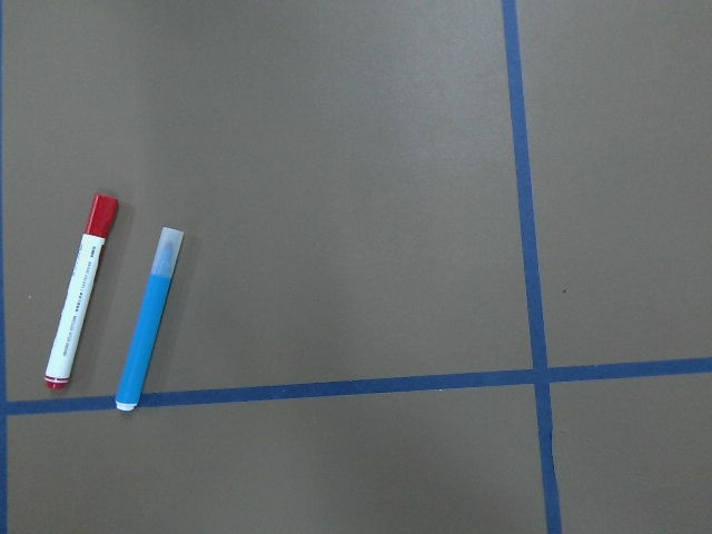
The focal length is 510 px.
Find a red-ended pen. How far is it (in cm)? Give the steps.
Position in the image: (105, 206)
Endpoints: (52, 389), (107, 196)
Apparent size = √((107 − 52)² + (389 − 196)²) = 201 px
Physical size ≈ 14.4 cm
Distance from the camera = focal length × physical size / apparent size = 510 × 14.4 / 201 = 36.5 cm
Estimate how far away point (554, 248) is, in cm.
36.2
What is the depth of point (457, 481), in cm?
35.4
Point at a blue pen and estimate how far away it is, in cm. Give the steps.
Position in the image: (171, 238)
Endpoints: (124, 409), (174, 229)
Apparent size = √((174 − 124)² + (409 − 229)²) = 187 px
Physical size ≈ 13.2 cm
Distance from the camera = focal length × physical size / apparent size = 510 × 13.2 / 187 = 36.0 cm
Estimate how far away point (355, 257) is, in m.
0.37
